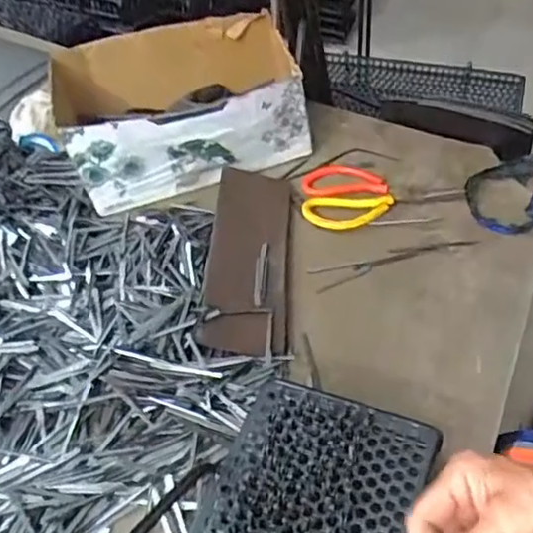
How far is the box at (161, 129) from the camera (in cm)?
77.2
